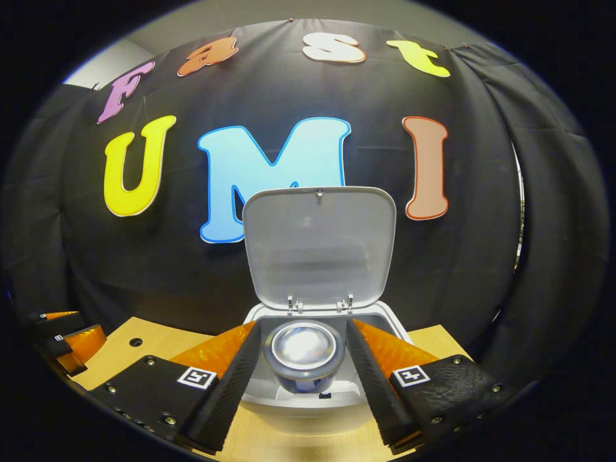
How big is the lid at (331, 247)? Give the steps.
Actual size: about 18.9 cm
Opposite edges: (246, 250), (392, 246)
Size in the image = sqrt((392 - 246)^2 + (250 - 246)^2) = 146 px
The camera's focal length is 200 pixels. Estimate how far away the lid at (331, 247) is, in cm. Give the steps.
Distance from the camera = focal length * actual size / size in the image = 200 * 18.9 / 146 = 25.9 cm
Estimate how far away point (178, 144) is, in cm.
38.3
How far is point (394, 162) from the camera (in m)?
0.392
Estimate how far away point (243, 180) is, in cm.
39.6
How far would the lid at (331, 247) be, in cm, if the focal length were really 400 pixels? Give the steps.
Distance from the camera = focal length * actual size / size in the image = 400 * 18.9 / 146 = 51.8 cm
